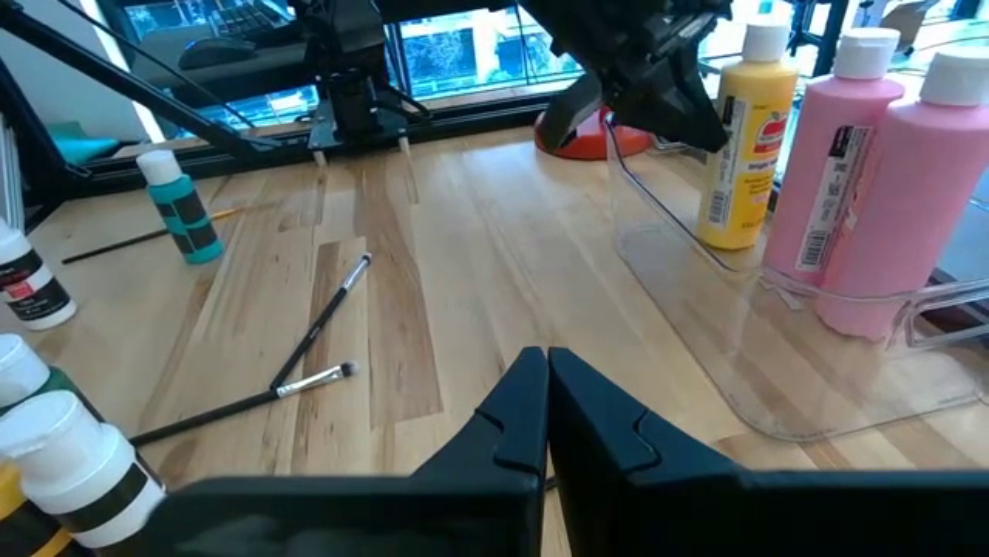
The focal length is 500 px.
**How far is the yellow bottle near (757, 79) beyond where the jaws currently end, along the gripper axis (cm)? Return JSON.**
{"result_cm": 25.9}

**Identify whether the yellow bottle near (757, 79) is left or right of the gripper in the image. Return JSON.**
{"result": "right"}

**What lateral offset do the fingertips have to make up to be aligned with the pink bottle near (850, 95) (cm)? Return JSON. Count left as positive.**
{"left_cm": -18.4}

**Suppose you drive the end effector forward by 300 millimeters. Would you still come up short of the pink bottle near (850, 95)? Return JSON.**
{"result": false}

